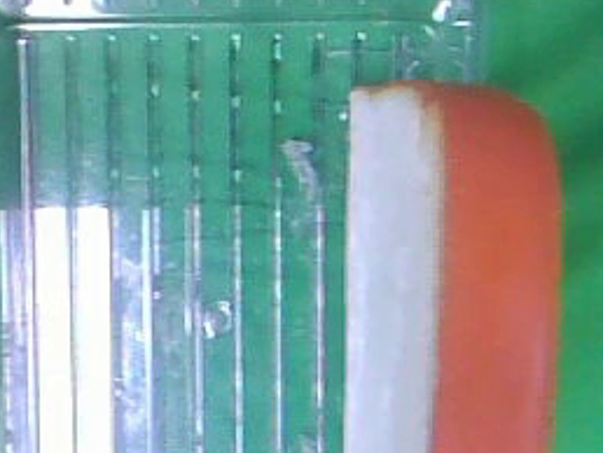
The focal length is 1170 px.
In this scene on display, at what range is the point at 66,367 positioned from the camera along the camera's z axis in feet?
1.049

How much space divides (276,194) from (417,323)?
132mm

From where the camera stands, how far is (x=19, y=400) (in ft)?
1.053

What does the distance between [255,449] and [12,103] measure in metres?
0.113

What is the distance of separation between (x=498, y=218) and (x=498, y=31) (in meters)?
0.142

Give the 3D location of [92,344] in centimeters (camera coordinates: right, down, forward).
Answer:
(-5.7, 3.2, 31.9)

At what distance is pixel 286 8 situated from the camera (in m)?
0.314

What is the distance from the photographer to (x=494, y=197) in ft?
0.594

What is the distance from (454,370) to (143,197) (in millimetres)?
155

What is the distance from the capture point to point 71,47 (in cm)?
31.7

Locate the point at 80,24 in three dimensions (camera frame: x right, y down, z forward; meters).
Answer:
(-0.058, -0.053, 0.317)

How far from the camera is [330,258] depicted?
31.5cm

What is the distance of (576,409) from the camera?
31.3cm

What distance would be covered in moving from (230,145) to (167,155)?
17 millimetres

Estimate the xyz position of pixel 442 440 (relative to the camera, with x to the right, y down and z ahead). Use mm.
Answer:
(22, 34, 182)

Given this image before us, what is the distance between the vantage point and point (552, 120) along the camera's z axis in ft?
1.021

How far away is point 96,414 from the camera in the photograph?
0.320 meters

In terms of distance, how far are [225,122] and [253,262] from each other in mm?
38
